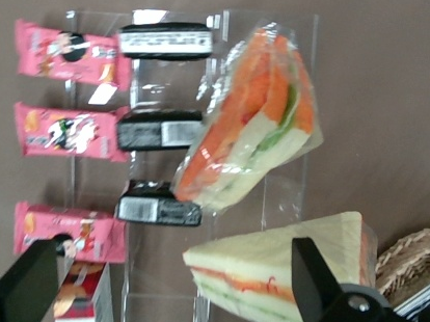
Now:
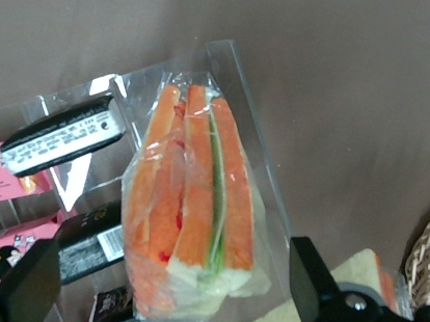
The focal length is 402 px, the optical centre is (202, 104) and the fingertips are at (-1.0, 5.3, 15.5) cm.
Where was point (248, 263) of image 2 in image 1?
[309, 129]
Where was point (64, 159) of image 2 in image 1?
[162, 56]
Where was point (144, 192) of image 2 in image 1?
[248, 75]
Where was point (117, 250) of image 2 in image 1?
[172, 140]
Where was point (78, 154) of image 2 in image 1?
[174, 56]
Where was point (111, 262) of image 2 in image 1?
[164, 147]
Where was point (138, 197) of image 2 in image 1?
[243, 76]
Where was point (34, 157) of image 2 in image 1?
[142, 45]
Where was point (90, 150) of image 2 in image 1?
[183, 57]
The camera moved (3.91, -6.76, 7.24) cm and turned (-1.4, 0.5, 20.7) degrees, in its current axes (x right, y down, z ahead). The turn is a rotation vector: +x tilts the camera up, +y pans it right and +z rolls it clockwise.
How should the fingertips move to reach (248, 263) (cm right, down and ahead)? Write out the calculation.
Match in image 1: (309, 129)
Lens distortion: small
With the camera's turn undone = (309, 129) rotated by (1.4, -0.5, -20.7) degrees = (305, 81)
Parallax in y = 81 - 263 = -182 px
Pixels from centre = 81 - 104 = -23 px
Depth = (focal length × move down - pixels from centre × move ahead) / parallax = (402 × (-6.76) - (-23) × 7.24) / (-182) = (-2717.52 - (-166.52)) / (-182) = -2551 / (-182) = 14.0 cm
Right of the camera = (x - centre x) × depth / focal length = (248 - 202) × 14.0 / 402 = 1.6 cm
Down from the camera = (y - centre y) × depth / focal length = (263 - 104) × 14.0 / 402 = 5.5 cm
Offset = (right, down, depth) - fingertips = (1.6, 5.5, 14.0) - (-1.0, 5.3, 15.5) = (2.6, 0.2, -1.5) cm
Between the fingers? maybe
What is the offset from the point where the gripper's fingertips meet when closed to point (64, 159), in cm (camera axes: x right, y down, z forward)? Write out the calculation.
Match in image 1: (162, 56)
Lens distortion: small
With the camera's turn undone = (162, 56) rotated by (1.4, -0.5, -20.7) degrees = (142, 64)
Parallax in y = 64 - 159 = -95 px
Pixels from centre = 64 - 104 = -40 px
Depth = (focal length × move down - pixels from centre × move ahead) / parallax = (402 × (-6.76) - (-40) × 7.24) / (-95) = (-2717.52 - (-289.6)) / (-95) = -2427.92 / (-95) = 25.6 cm
Right of the camera = (x - centre x) × depth / focal length = (64 - 202) × 25.6 / 402 = -8.8 cm
Down from the camera = (y - centre y) × depth / focal length = (159 - 104) × 25.6 / 402 = 3.5 cm
Offset = (right, down, depth) - fingertips = (-8.8, 3.5, 25.6) - (-1.0, 5.3, 15.5) = (-7.8, -1.8, 10.1) cm
Between the fingers? no
